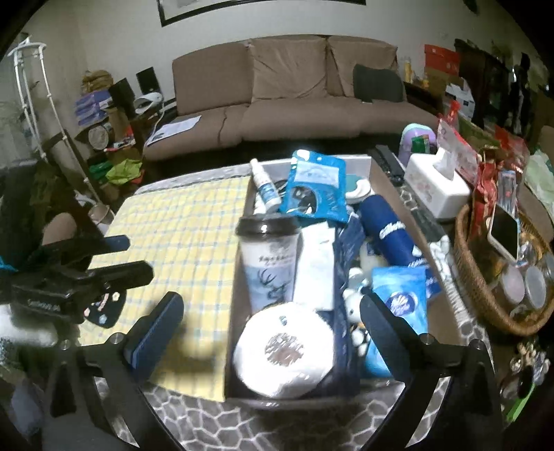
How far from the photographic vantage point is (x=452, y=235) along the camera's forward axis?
0.35 metres

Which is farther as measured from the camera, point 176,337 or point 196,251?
point 196,251

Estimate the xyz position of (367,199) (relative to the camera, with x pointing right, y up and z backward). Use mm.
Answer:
(139, 44, -286)

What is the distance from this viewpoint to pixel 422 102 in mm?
1007

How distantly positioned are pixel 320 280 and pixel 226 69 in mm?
1567

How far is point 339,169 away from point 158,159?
107.0cm

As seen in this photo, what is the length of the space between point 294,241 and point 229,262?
18.2 cm

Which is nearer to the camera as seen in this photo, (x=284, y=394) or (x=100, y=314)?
(x=284, y=394)

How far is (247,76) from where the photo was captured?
1.20 metres

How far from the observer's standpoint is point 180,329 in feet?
0.99

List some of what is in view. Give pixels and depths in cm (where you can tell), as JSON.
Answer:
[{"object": "tan sectional sofa", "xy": [305, 90], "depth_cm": 119.0}, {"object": "pale wall", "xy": [114, 41]}]

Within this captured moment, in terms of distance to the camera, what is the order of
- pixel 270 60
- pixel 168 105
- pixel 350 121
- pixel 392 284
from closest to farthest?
pixel 392 284 → pixel 350 121 → pixel 270 60 → pixel 168 105

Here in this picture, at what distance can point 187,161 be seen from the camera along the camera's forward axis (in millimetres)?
1080

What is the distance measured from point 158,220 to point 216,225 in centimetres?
18.2

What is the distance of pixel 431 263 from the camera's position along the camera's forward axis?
0.21 metres

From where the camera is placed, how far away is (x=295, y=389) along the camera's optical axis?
0.504 ft

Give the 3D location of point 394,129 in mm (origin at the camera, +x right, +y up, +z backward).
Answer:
(674, 552, -939)

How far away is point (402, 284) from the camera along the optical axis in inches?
7.67
